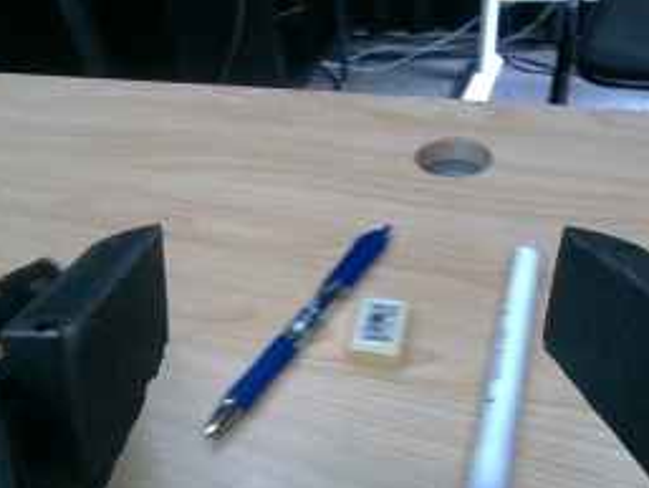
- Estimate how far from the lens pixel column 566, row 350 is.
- 9.6 centimetres
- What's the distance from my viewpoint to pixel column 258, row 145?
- 41.0 centimetres
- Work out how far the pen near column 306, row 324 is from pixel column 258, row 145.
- 19.6 centimetres
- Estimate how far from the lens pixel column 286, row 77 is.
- 174.0 centimetres
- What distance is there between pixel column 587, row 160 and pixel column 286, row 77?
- 150.0 centimetres
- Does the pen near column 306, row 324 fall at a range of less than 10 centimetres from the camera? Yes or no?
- no
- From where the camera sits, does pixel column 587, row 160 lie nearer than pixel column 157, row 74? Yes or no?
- yes
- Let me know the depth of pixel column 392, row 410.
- 22.7 centimetres
